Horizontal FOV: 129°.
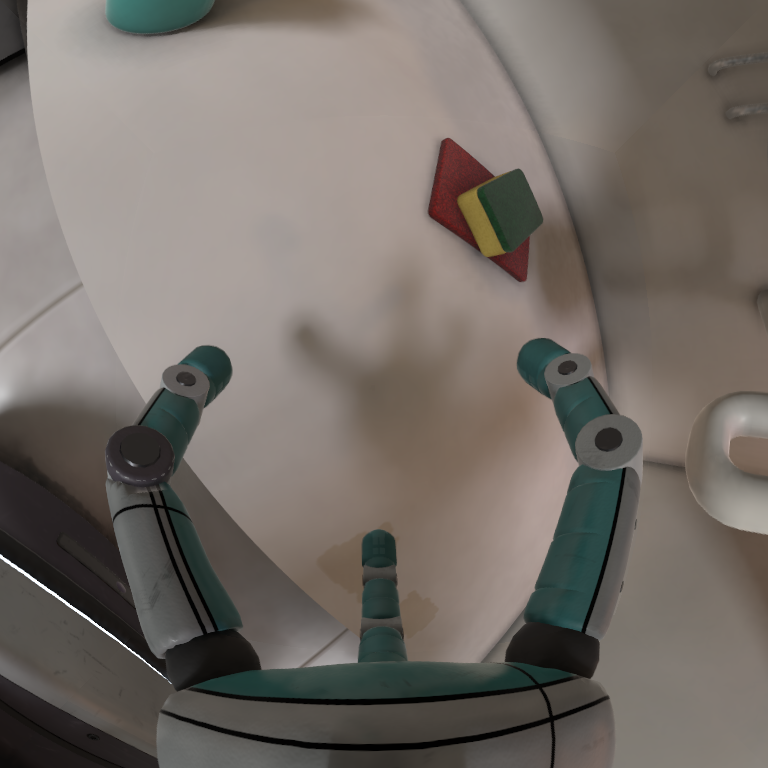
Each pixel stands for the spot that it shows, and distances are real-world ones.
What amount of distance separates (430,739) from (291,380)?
204mm

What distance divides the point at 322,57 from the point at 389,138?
10.0 centimetres

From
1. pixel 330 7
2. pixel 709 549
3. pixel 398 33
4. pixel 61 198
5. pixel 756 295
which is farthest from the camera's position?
pixel 709 549

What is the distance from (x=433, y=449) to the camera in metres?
0.286

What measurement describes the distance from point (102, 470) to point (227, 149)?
0.323 metres

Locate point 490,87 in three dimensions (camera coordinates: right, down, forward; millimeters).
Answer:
(144, -400, 322)

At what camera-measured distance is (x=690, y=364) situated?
40.4 centimetres

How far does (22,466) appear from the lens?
0.668 feet

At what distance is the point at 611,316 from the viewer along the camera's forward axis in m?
0.487

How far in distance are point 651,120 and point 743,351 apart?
364 millimetres

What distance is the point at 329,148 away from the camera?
0.208 metres

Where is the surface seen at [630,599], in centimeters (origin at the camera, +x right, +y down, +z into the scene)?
(38.3, 33.5, 35.8)

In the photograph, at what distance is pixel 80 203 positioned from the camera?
119 millimetres

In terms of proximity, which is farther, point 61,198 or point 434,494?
point 434,494

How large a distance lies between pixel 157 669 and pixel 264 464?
21.0 centimetres

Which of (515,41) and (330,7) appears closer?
(330,7)

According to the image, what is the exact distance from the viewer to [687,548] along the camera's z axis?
361mm

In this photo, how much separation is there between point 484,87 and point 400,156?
9.36 inches

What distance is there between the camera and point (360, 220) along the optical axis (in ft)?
0.752

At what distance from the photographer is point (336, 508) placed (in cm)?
23.4

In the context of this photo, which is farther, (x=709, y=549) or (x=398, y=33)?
(x=709, y=549)

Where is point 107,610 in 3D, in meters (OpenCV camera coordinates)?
(-0.205, 0.168, 0.154)

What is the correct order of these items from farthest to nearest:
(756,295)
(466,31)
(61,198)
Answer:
(466,31) → (756,295) → (61,198)
